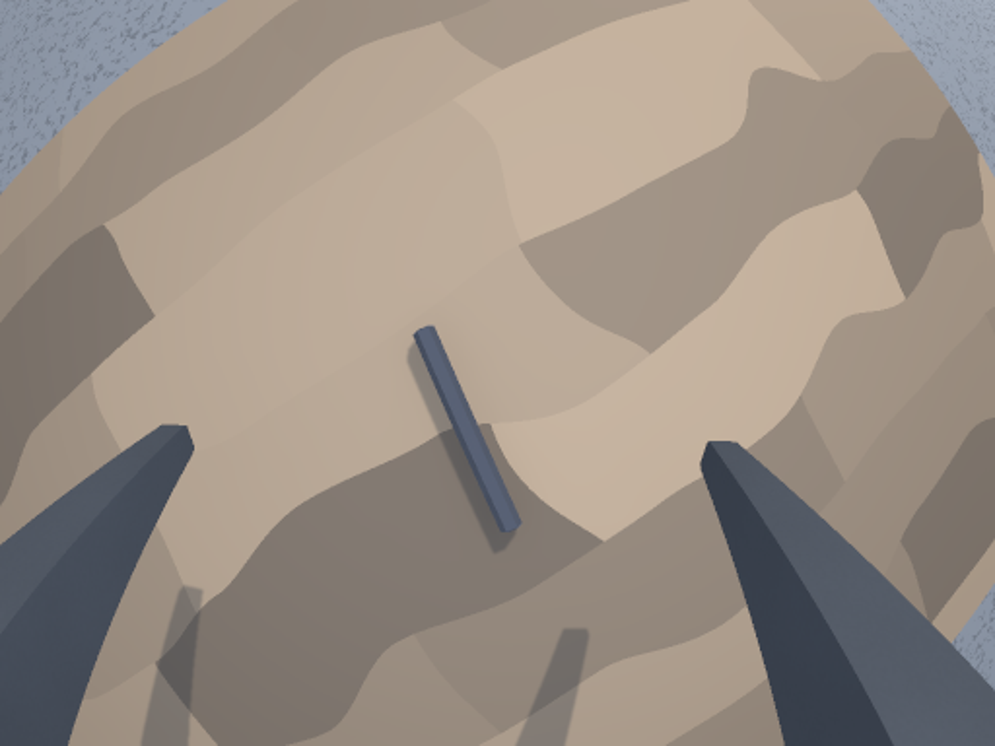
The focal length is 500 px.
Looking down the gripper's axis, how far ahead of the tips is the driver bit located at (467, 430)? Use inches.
The forward offset of the driver bit located at (467, 430) from the gripper's fingertips along the approach axis is 1.0 in.
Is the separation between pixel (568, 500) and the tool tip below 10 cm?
yes
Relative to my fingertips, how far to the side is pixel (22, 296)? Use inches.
With respect to the gripper tips, the lateral displacement of pixel (22, 296) is 6.6 in to the left.
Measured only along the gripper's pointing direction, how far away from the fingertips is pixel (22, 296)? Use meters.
The forward distance from the fingertips along the tool axis to pixel (22, 296) is 0.050 m.
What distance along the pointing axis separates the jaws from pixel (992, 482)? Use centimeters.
To be level with pixel (992, 482), the gripper must still advance 2.0 cm.
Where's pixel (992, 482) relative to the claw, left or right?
Pixel (992, 482) lies to the gripper's right.
